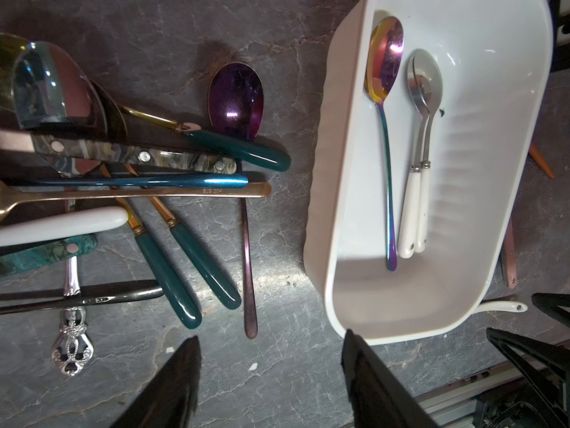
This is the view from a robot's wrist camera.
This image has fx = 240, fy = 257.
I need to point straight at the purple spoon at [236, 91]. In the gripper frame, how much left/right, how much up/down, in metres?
0.024 m left, 0.083 m up

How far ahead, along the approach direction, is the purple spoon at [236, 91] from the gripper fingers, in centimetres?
10.8 cm

